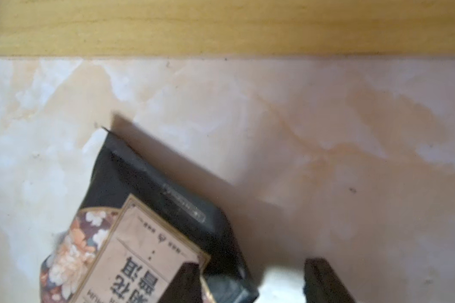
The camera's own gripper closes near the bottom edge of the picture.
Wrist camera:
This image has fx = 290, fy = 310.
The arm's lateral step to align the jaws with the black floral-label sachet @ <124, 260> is 46 mm left.
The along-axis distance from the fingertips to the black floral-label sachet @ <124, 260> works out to 10 mm.
